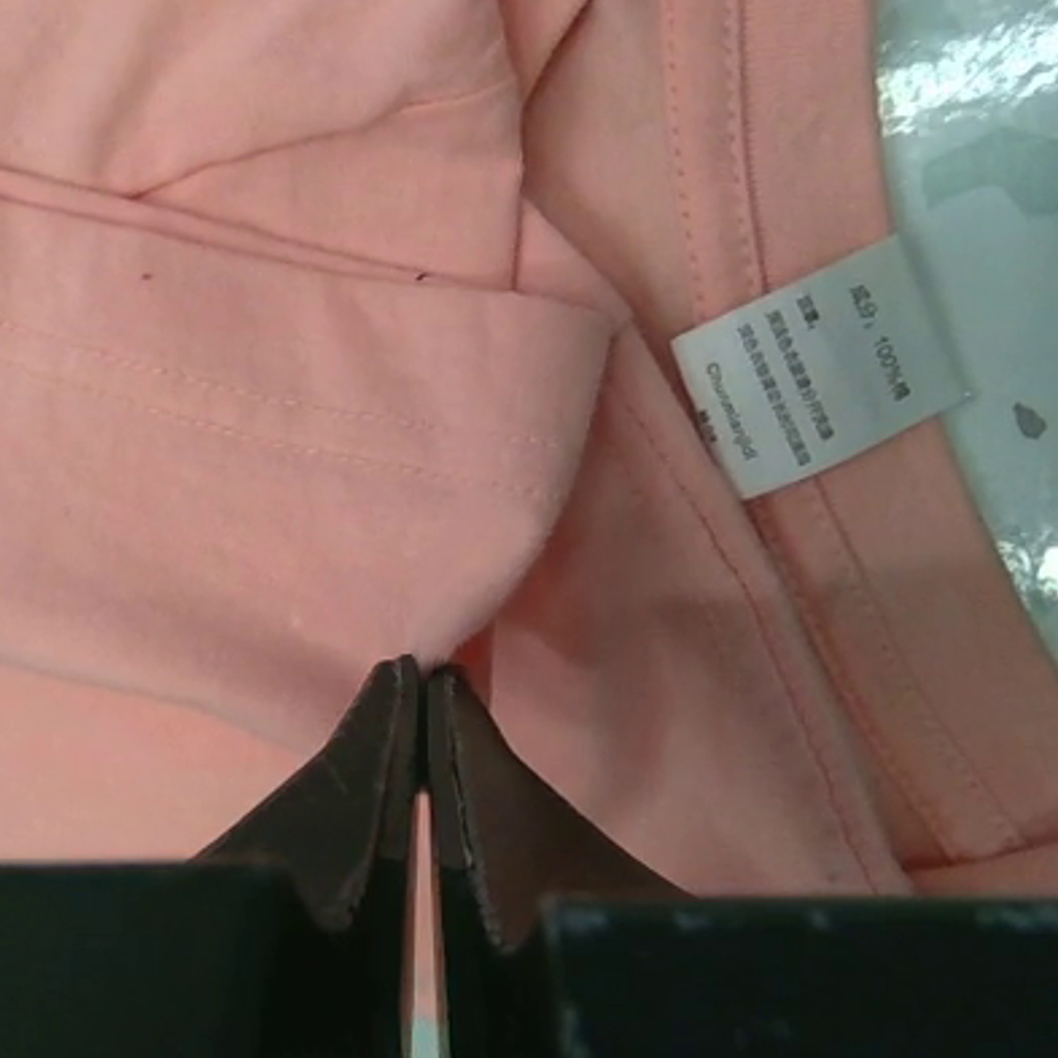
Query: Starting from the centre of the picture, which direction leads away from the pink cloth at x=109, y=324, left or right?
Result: Right
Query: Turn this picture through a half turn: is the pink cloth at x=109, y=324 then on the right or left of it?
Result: Right
